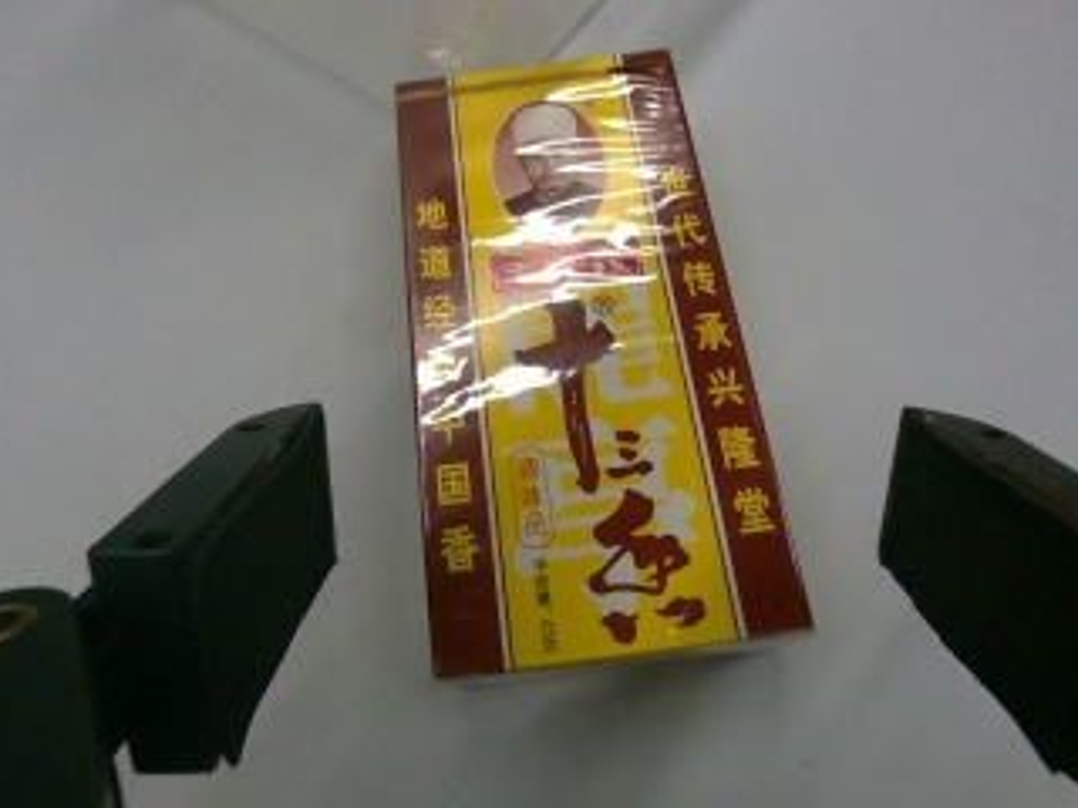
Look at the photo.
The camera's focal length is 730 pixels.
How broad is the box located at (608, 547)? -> The real width of the box located at (608, 547) is roughly 58 millimeters.
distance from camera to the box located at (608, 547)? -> The estimated depth of the box located at (608, 547) from the camera is 117 millimeters.
